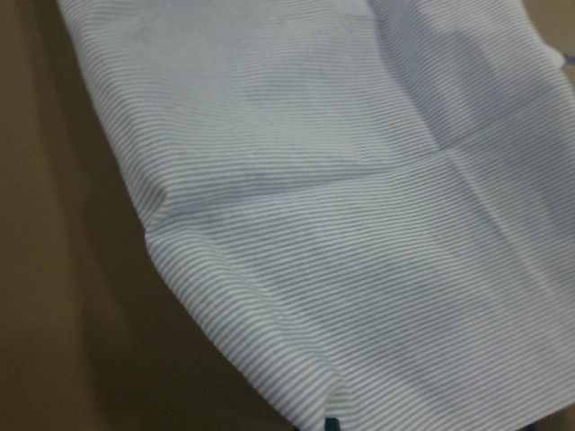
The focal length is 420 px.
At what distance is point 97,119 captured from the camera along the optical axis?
0.716ft

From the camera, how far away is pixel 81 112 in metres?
0.22

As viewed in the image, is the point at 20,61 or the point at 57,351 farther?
the point at 20,61

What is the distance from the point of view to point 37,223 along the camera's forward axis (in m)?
0.19

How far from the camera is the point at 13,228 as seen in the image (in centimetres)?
19.0

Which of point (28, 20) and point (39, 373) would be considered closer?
point (39, 373)

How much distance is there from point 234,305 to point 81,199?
9.8cm

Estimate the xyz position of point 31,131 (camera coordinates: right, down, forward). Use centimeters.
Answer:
(-12.5, -4.2, 20.4)

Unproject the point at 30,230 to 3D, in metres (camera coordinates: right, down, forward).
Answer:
(-0.119, 0.006, 0.193)

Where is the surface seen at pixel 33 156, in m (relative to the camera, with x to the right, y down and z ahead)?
(-0.123, -0.030, 0.201)

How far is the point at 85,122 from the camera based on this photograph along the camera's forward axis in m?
0.21

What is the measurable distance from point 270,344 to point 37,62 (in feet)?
0.61

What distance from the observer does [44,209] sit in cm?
19.7

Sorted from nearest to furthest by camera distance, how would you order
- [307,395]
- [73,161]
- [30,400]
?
[307,395], [30,400], [73,161]

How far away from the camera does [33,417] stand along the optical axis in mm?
178

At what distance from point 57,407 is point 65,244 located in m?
0.07

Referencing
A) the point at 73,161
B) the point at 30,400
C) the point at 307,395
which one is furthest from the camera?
the point at 73,161

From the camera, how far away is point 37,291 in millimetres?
188

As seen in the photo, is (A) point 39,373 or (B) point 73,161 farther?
(B) point 73,161

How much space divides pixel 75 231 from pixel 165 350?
7.2cm

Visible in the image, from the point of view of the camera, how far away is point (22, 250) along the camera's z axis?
0.621 ft

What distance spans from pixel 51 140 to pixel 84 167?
2.0 centimetres
